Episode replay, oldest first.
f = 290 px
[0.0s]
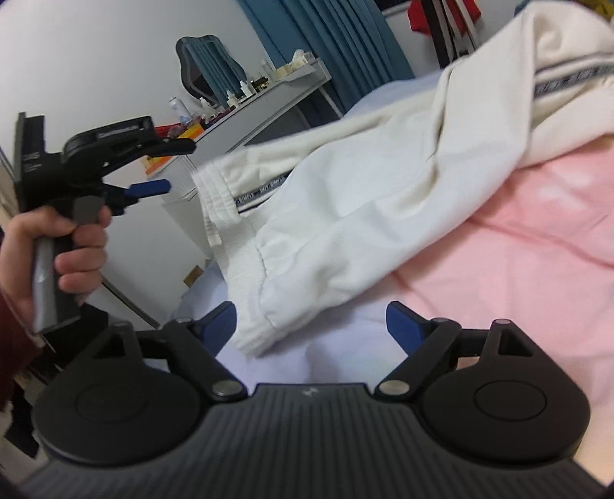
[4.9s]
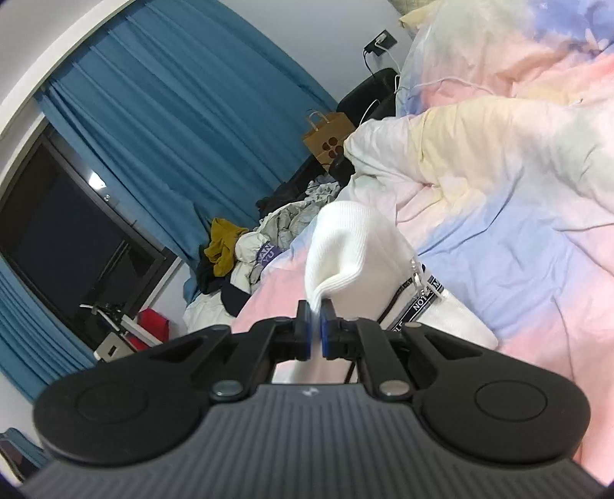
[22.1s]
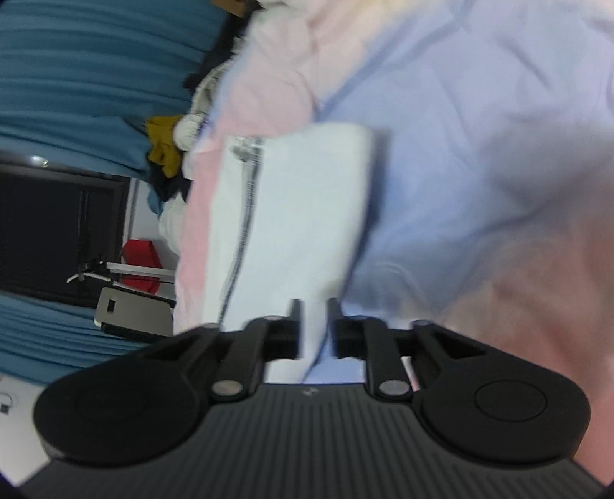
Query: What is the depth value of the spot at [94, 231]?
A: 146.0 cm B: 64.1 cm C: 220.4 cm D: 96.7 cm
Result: A
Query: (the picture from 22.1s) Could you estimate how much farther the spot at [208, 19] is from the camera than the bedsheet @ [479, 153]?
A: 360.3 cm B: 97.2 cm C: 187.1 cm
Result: B
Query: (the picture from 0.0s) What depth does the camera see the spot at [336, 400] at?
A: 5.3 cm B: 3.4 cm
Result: A
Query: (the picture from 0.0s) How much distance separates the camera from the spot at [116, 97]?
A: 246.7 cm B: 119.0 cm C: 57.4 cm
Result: B
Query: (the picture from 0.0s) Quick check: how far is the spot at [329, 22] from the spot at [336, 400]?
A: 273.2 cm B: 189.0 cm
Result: B
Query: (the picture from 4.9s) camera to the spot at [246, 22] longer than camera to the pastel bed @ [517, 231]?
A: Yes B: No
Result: A
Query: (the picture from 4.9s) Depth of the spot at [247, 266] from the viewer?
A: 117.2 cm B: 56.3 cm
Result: A
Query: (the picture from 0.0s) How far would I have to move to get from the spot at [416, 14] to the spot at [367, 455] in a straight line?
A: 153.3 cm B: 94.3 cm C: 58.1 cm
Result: A
